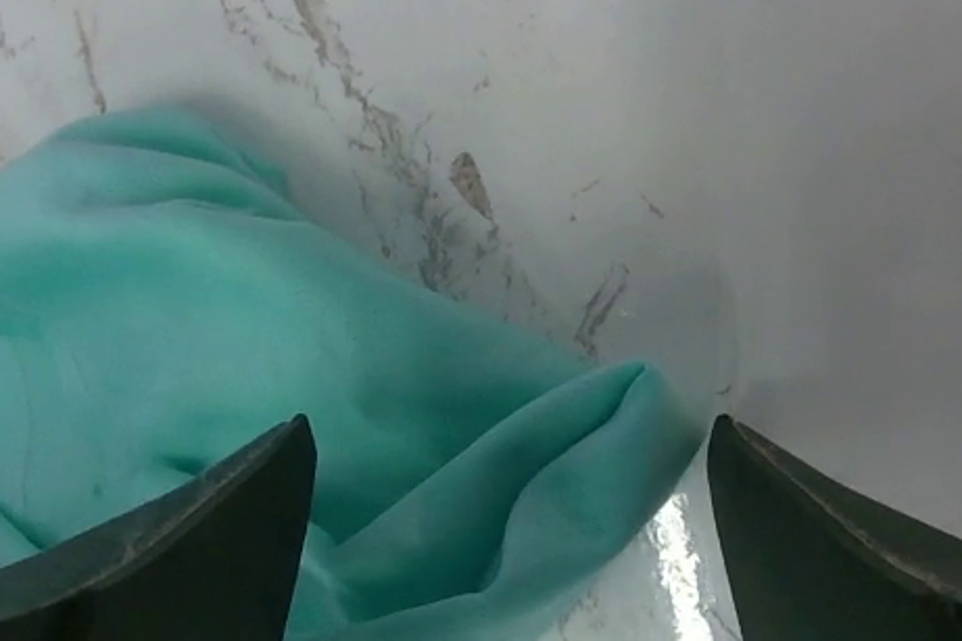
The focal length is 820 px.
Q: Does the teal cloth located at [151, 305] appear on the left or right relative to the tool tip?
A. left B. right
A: A
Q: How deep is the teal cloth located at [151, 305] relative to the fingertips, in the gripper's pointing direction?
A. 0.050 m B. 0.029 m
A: A
